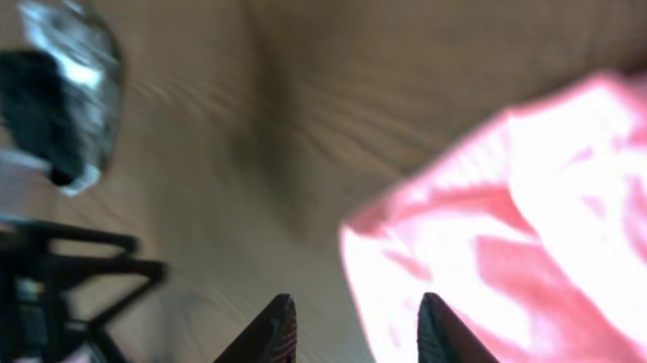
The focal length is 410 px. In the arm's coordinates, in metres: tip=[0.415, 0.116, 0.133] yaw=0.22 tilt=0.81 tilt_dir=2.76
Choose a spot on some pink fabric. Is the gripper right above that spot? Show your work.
Pink fabric: at (576, 227)
Spot straight below the gripper: (549, 243)
Gap right in the image: about 0.012 m
Gap up in the image: about 0.010 m
Image right, in the arm's axes = (cos(yaw), sin(yaw)) = (cos(0.22), sin(0.22)) = (0.976, 0.218)
Image up, in the arm's axes = (-sin(yaw), cos(yaw)) = (-0.218, 0.976)
Move = gap right * image right + gap up * image up = 0.012 * (0.976, 0.218) + 0.010 * (-0.218, 0.976) = (0.010, 0.012) m
New position = tip + move = (0.415, 0.116) + (0.010, 0.012) = (0.425, 0.128) m
Distance to move = sqrt(0.010^2 + 0.012^2) = 0.016 m
Lined up (within 0.02 m)? 0.016 < 0.02, so yes
